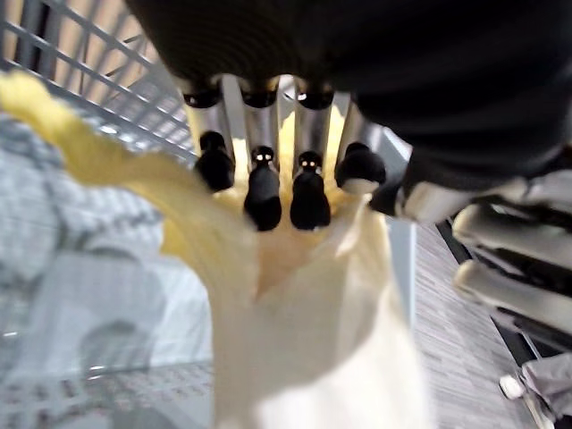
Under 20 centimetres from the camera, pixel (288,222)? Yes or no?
Yes
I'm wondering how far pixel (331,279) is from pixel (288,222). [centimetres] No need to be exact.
3
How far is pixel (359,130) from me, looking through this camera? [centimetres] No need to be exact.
9
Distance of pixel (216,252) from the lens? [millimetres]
102
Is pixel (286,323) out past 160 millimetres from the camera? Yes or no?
No
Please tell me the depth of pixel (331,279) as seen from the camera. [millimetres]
112
